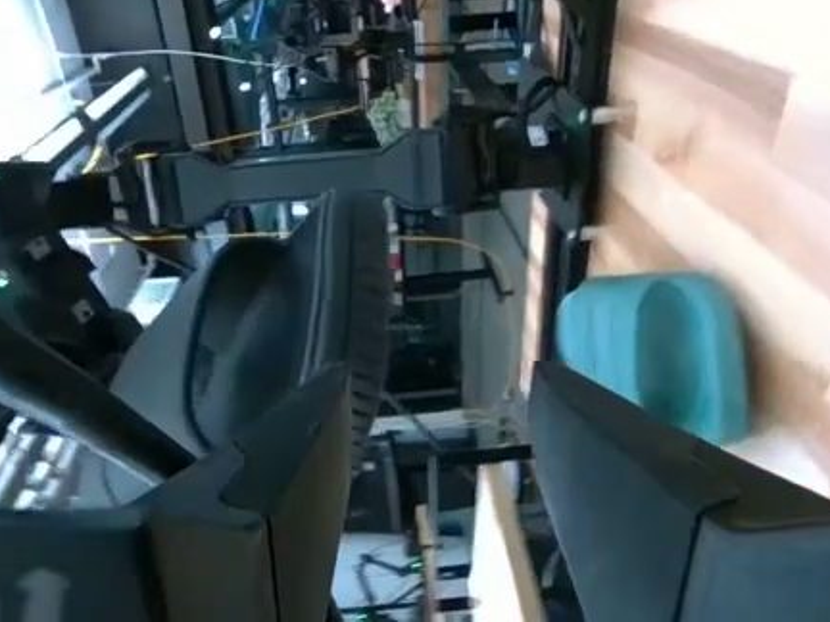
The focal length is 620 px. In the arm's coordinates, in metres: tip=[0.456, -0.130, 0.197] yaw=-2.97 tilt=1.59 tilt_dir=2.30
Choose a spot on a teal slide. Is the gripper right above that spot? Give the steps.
Teal slide: at (648, 325)
Going straight down, the gripper lands: right of the picture
Offset right in the picture ≈ 0.225 m (measured parallel to the ground, though from here the point appears left of the landing spot)
Offset up in the picture ≈ -0.163 m
Picture right, in the arm's axes = (cos(yaw), sin(yaw)) = (cos(-2.97), sin(-2.97)) = (-0.985, -0.171)
Picture up, in the arm's axes = (-sin(yaw), cos(yaw)) = (0.171, -0.985)
Move = offset right × picture right + offset up × picture up = 0.225 × (-0.985, -0.171) + (-0.163) × (0.171, -0.985) = (-0.249, 0.122) m
Goal = tip + move = (0.456, -0.130) + (-0.249, 0.122) = (0.207, -0.008) m
Length of the move = √((-0.249)² + 0.122²) = 0.277 m
Lined up (within 0.02 m)? 0.277 ≥ 0.02, so no
